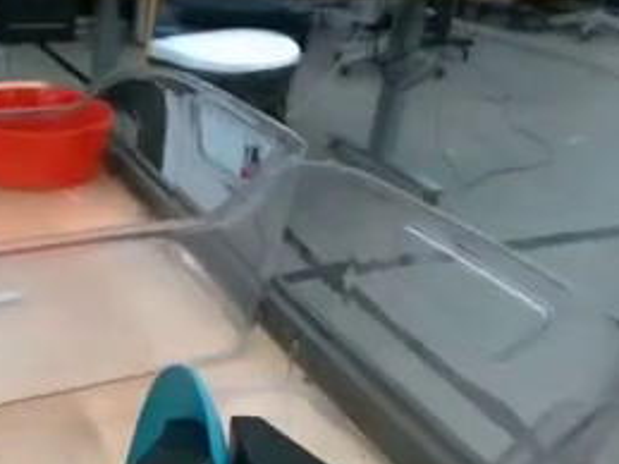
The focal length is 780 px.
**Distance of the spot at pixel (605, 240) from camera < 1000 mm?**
no

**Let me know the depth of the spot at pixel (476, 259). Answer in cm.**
30.1 cm

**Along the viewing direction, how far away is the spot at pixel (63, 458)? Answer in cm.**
29.7 cm

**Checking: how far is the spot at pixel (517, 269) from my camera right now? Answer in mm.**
288 mm

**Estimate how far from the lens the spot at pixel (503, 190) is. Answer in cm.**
311.3 cm

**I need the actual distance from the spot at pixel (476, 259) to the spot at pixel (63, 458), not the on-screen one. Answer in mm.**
178 mm

